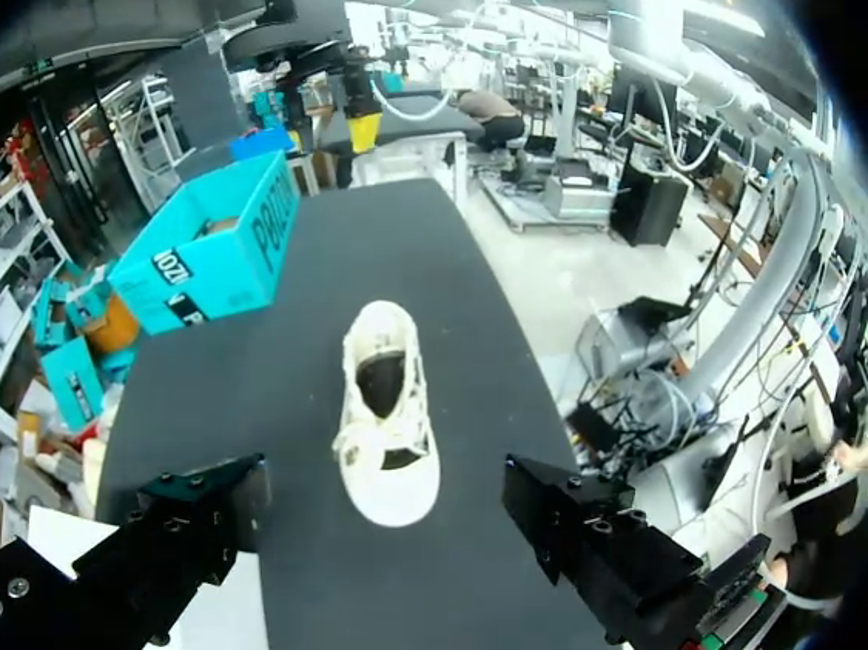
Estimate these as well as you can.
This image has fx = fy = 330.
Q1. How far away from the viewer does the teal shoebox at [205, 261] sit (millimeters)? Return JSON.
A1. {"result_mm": 423}

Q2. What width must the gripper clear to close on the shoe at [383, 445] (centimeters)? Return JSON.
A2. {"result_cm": 8.3}

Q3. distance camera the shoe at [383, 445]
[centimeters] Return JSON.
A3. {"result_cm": 28.1}

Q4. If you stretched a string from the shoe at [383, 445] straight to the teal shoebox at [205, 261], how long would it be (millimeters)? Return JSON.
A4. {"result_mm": 378}

